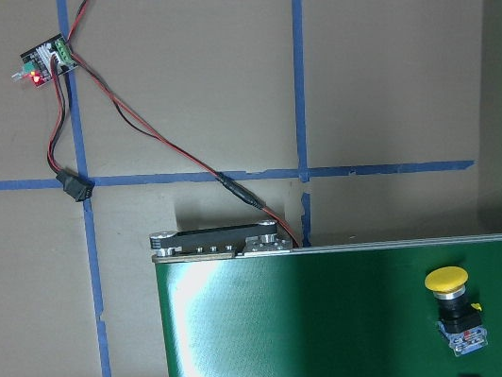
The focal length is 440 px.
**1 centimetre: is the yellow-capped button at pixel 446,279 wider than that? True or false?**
True.

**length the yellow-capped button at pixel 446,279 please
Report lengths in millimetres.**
38 millimetres.

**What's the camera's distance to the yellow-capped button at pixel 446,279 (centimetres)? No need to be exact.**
41 centimetres.

